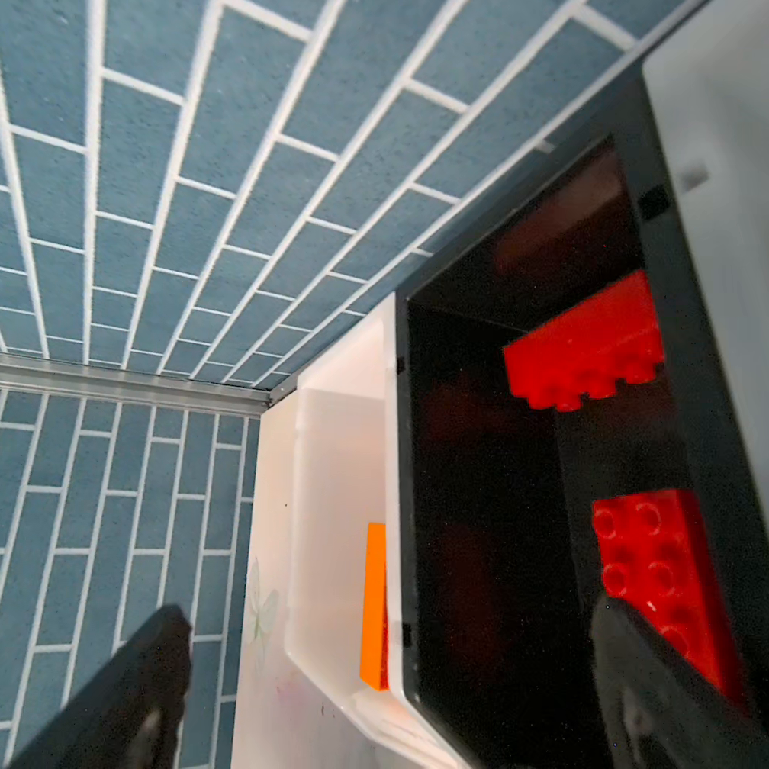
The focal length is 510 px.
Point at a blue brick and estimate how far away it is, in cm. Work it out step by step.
Position in the image: (256, 55)
Opposite edges: (202, 92), (270, 114)
Apparent span = √((270 - 202)² + (114 - 92)²) = 71 px
Actual span ≈ 3.3 cm
Distance = focal length · actual span / apparent span = 510 · 3.3 / 71 = 23.7 cm
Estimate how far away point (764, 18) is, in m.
0.107
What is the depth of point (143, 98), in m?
0.247
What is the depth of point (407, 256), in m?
0.380
